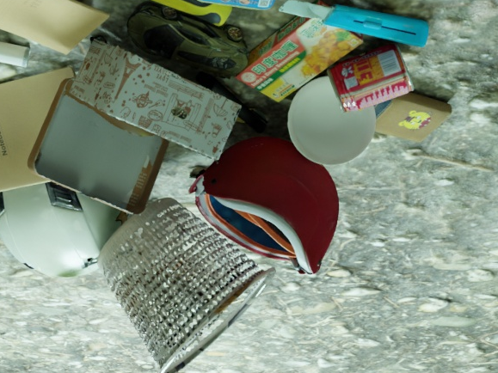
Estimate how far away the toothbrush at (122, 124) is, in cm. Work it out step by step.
Opposite edges: (93, 34), (140, 136)
Physical span across the view ≈ 15.0 cm
Span in pixels = √((140 − 93)² + (136 − 34)²) = 112 px
Focal length ≈ 790 px
Distance = focal length × physical span / span in pixels = 790 × 15.0 / 112 = 105.8 cm
